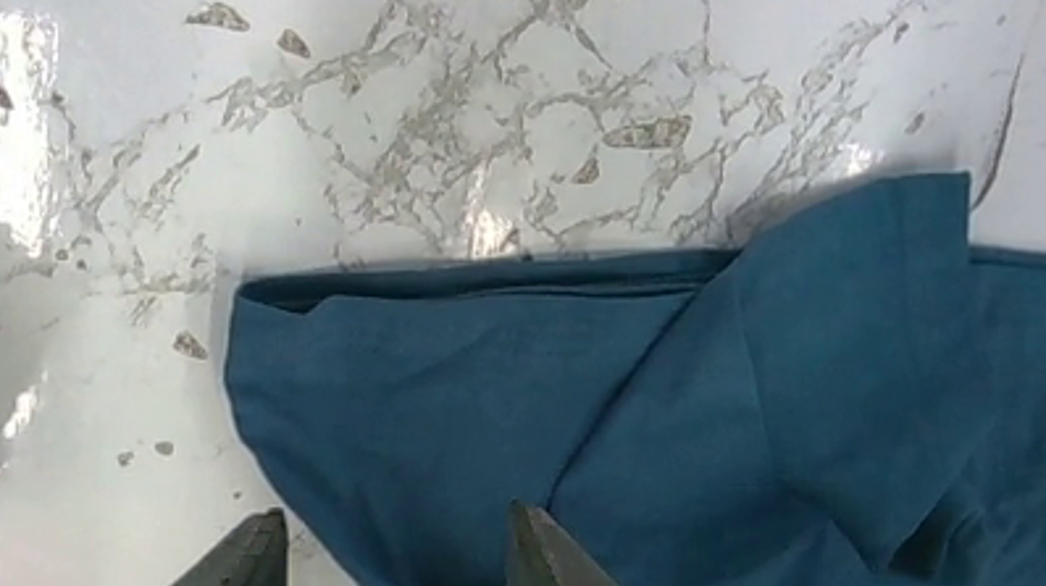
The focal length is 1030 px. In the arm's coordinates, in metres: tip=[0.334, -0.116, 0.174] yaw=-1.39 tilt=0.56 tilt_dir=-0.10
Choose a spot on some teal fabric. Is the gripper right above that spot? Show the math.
Teal fabric: pixel (858, 440)
Where the gripper would land: (304, 288)
Error right in the picture ~ 0.171 m
Error up in the picture ~ -0.052 m
Picture right, in the arm's axes = (cos(yaw), sin(yaw)) = (cos(-1.39), sin(-1.39)) = (0.180, -0.984)
Picture up, in the arm's axes = (-sin(yaw), cos(yaw)) = (0.984, 0.180)
Move = error right * picture right + error up * picture up = 0.171 * (0.180, -0.984) + (-0.052) * (0.984, 0.180) = (-0.020, -0.178) m
New position = tip + move = (0.334, -0.116) + (-0.020, -0.178) = (0.314, -0.294) m
Length of the move = sqrt((-0.020)**2 + (-0.178)**2) = 0.179 m
Lined up (within 0.02 m)? 0.179 >= 0.02, so no
